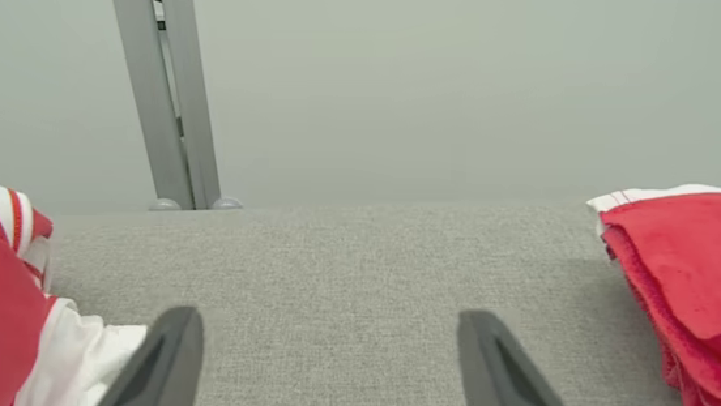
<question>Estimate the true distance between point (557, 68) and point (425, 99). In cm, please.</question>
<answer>Estimated: 13.8 cm.</answer>
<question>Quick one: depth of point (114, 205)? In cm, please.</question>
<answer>I'd say 74.3 cm.</answer>
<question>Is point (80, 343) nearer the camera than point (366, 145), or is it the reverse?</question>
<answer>Point (80, 343) sits closer.</answer>
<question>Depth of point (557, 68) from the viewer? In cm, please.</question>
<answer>About 70.7 cm.</answer>
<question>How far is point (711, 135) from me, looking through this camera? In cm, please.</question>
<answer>Depth: 74.9 cm.</answer>
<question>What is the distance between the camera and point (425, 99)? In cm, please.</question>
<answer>Point (425, 99) sits about 71.2 cm away.</answer>
